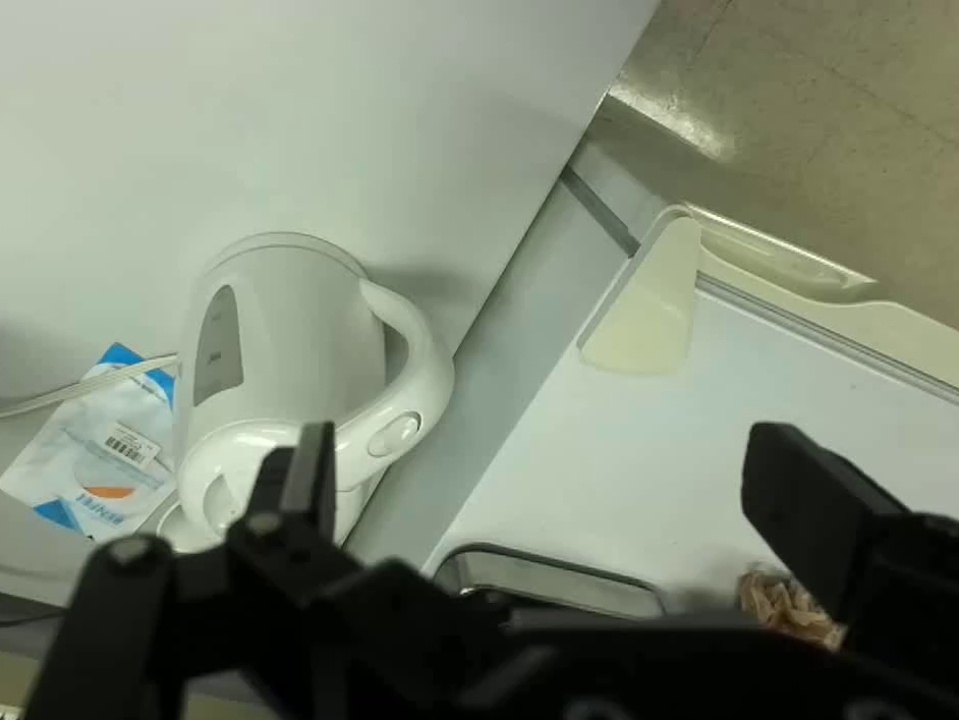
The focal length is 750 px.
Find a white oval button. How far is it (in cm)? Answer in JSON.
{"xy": [393, 436], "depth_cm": 42.9}
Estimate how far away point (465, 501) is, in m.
0.555
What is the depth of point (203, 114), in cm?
54.9
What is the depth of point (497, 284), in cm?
64.8
